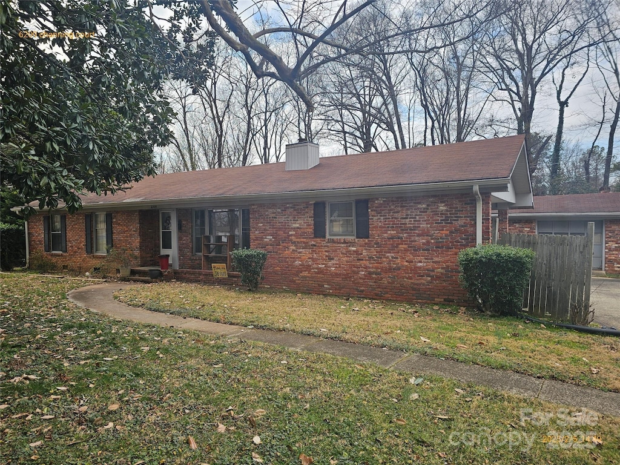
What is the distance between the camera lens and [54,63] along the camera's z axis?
5941mm

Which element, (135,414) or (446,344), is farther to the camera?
(446,344)

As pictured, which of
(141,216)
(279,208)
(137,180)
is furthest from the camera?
(141,216)

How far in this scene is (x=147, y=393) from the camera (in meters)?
4.22

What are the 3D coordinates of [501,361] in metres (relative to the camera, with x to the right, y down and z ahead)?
(2.37, 1.60, 5.17)

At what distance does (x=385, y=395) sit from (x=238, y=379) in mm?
1595

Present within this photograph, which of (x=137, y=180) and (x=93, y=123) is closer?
(x=93, y=123)

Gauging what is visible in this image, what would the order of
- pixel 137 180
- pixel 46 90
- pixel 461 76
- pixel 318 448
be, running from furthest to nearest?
pixel 461 76, pixel 137 180, pixel 46 90, pixel 318 448

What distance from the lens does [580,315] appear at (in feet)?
24.3

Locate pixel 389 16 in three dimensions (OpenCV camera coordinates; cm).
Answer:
(123, -336, 648)

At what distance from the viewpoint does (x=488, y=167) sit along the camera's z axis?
9.22m

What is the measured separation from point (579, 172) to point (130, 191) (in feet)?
97.6

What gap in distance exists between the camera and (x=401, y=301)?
32.2 ft

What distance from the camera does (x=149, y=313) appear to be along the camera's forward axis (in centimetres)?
826

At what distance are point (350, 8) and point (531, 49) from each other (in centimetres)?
2084

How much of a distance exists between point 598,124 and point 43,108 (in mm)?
30637

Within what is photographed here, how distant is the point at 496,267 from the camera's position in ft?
25.6

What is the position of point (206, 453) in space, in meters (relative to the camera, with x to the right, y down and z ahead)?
(-0.78, 1.67, 3.15)

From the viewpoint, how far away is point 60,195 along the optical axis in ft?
17.6

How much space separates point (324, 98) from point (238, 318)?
38.8ft

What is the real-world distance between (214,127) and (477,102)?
17.4 meters

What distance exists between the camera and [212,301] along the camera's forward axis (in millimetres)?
9516

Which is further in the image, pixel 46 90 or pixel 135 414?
pixel 46 90
